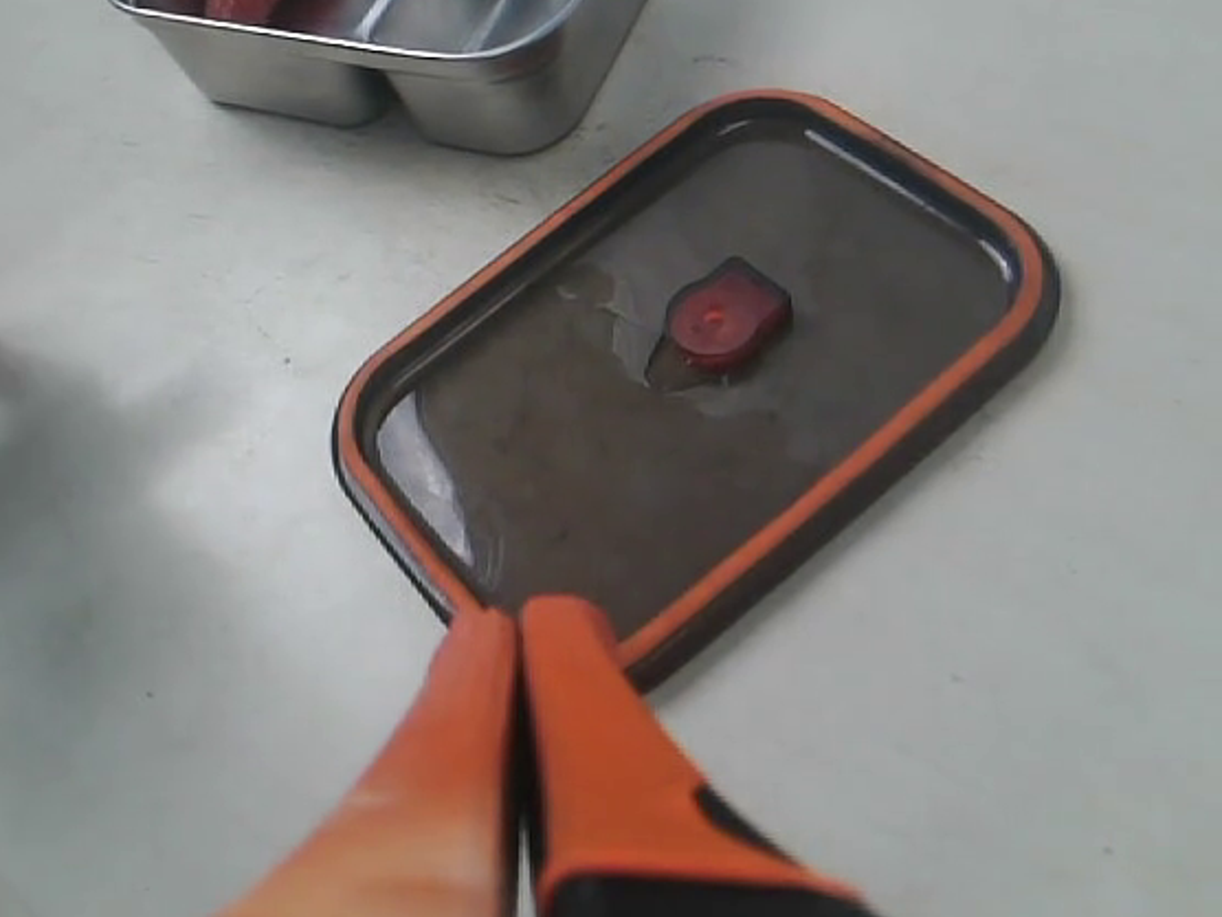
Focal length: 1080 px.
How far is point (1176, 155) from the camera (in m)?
0.357
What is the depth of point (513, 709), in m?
0.095
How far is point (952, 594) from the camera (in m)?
0.302
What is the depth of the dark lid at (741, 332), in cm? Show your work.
Physical span: about 21.6 cm
Opposite edges: (428, 591), (937, 171)
Apparent span = sqrt((937 - 428)^2 + (591 - 171)^2) = 660 px
Distance = focal length * physical span / apparent span = 1080 * 21.6 / 660 = 35.3 cm
